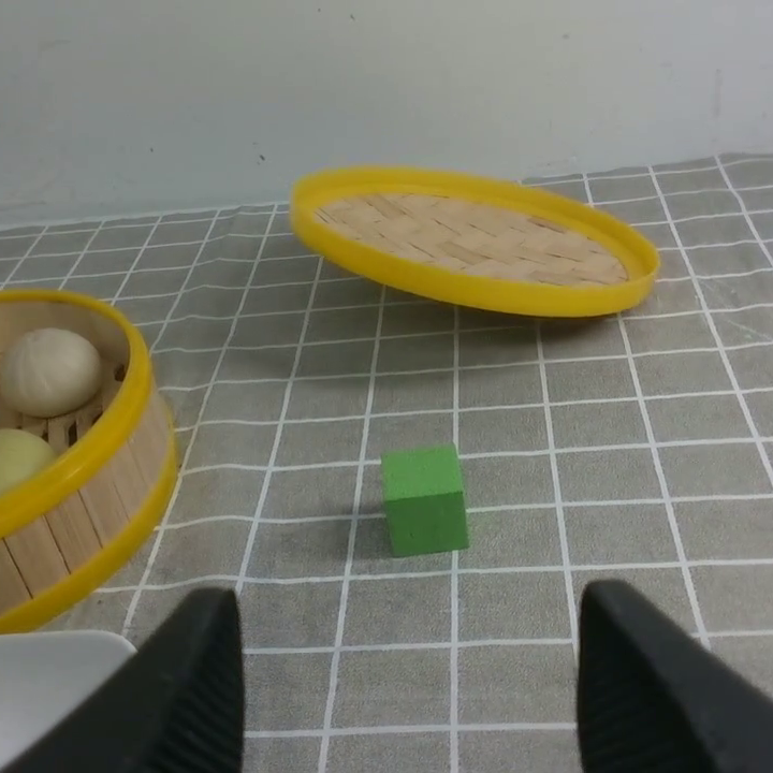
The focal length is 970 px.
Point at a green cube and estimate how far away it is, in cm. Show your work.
Location: (420, 470)
Opposite edges: (418, 449), (430, 551)
Span in pixels = √((430 - 418)² + (551 - 449)²) = 103 px
Real span ≈ 4.6 cm
Distance from the camera = focal length · real span / span in pixels = 970 · 4.6 / 103 = 43.3 cm
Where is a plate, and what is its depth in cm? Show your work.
Location: (478, 243)
Opposite edges: (290, 208), (655, 274)
Span in pixels = √((655 - 290)² + (274 - 208)²) = 371 px
Real span ≈ 21.7 cm
Distance from the camera = focal length · real span / span in pixels = 970 · 21.7 / 371 = 56.7 cm
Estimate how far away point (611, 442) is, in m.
0.475
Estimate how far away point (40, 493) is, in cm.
40.9
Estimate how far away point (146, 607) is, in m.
0.431
